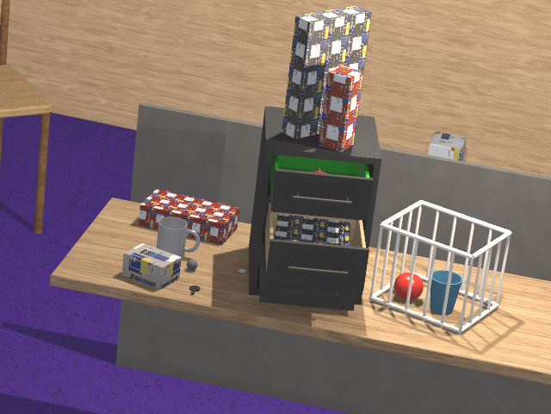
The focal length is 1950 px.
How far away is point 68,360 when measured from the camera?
5.72 metres

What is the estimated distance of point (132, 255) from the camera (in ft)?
15.71

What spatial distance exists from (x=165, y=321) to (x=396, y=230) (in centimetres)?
112.5

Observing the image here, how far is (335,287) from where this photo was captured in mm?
4556

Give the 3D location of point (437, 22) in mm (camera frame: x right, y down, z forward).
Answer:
(582, -659, 6983)

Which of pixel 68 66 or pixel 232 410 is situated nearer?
pixel 232 410

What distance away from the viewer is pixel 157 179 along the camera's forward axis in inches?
215.74

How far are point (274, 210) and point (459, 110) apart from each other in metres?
2.59

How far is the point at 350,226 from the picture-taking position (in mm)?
4803

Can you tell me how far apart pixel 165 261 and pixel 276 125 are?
1.415 ft

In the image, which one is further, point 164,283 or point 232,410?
point 232,410

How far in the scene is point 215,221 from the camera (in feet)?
16.52

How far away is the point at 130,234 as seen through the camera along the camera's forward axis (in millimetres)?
5048

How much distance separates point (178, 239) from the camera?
193.28 inches

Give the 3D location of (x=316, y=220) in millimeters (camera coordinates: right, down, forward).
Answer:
(100, 33, 4757)

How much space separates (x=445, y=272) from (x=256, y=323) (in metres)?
0.50

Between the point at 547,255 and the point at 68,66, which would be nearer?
the point at 547,255
